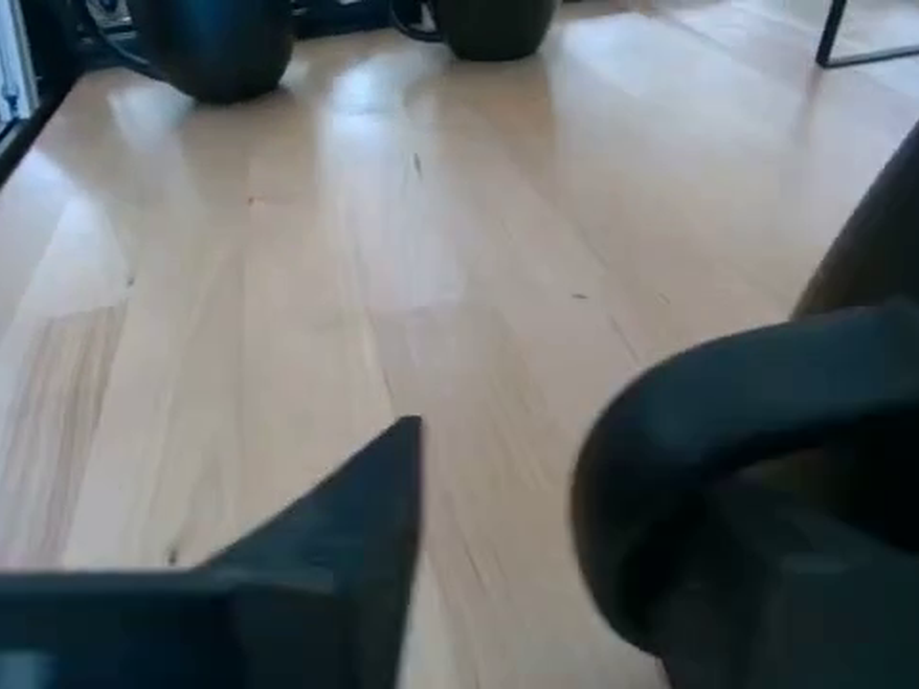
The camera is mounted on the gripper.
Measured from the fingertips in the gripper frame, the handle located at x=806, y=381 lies 26 mm to the right, 30 mm up and 37 mm back.
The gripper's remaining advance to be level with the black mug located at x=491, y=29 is 384 mm.
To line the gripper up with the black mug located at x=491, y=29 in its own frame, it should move 15 mm to the right and 109 mm up.
